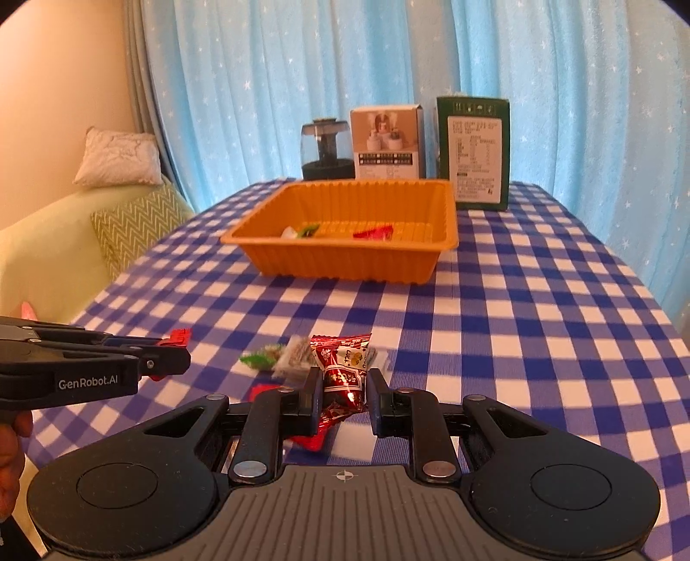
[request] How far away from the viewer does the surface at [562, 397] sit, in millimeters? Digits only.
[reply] 203
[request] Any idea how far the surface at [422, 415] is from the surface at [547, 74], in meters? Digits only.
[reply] 0.848
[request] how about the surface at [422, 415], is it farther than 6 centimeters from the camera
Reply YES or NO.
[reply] YES
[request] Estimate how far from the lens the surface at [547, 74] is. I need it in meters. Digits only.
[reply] 0.514
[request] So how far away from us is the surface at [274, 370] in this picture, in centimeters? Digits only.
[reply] 25.8
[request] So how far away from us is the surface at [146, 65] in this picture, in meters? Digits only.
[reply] 1.050
